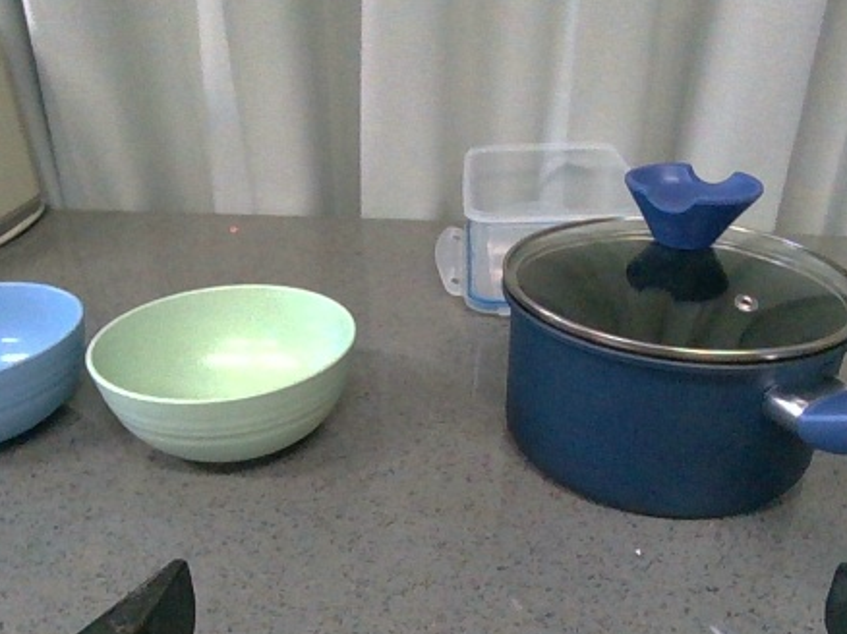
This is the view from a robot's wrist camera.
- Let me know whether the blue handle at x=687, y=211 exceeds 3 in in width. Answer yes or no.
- No.
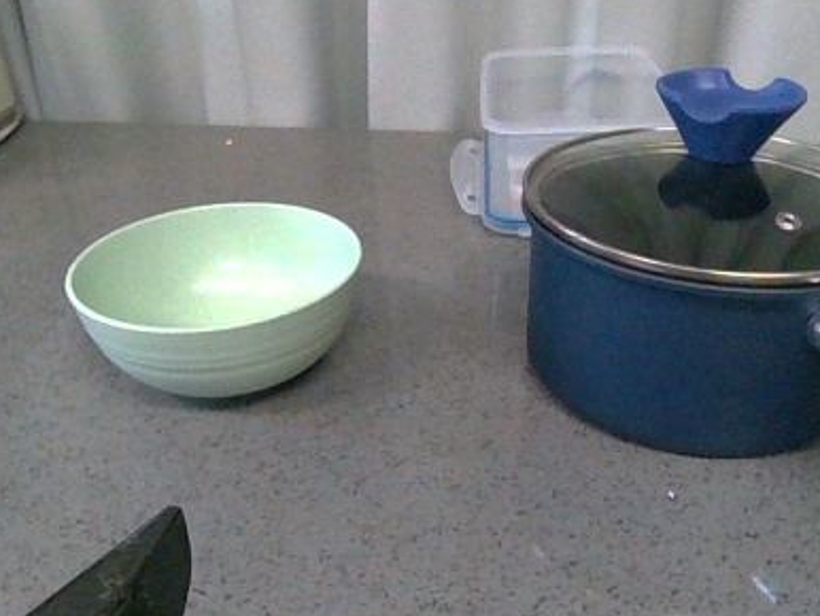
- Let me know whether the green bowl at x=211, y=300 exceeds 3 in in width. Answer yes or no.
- Yes.
